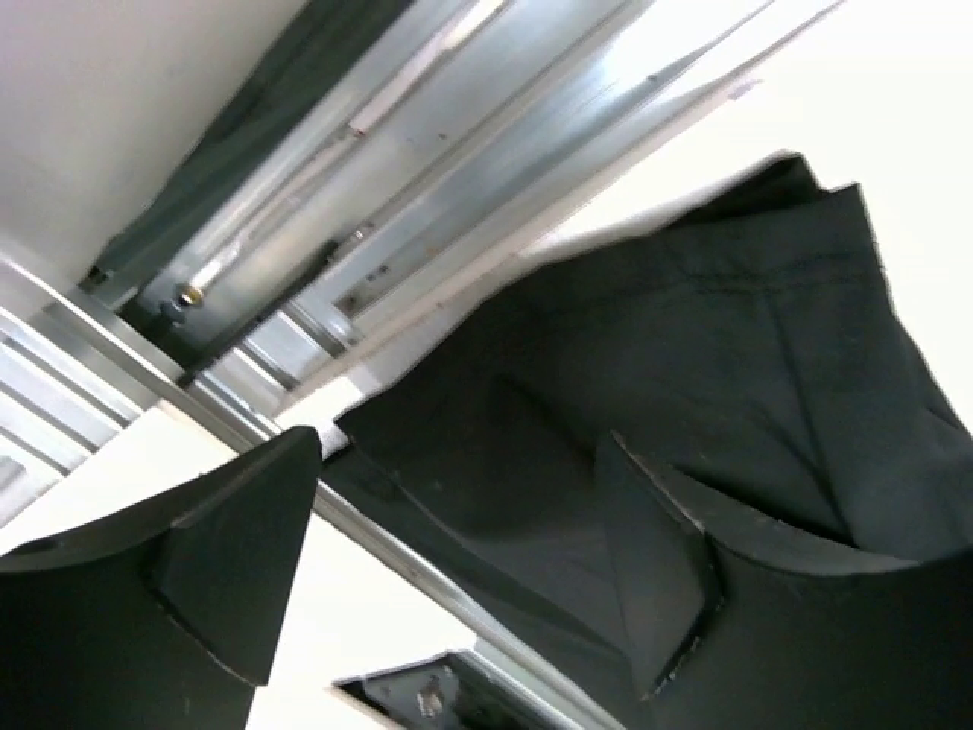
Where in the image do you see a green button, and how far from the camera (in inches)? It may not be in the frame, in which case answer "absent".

absent

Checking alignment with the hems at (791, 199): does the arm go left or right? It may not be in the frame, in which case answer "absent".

Right.

